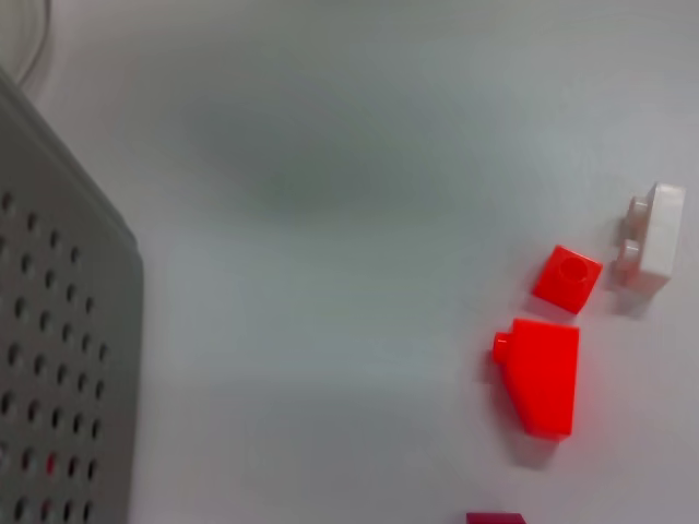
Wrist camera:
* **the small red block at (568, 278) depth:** 21 cm
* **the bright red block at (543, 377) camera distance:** 19 cm
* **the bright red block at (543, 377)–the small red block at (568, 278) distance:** 3 cm
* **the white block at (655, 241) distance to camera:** 20 cm
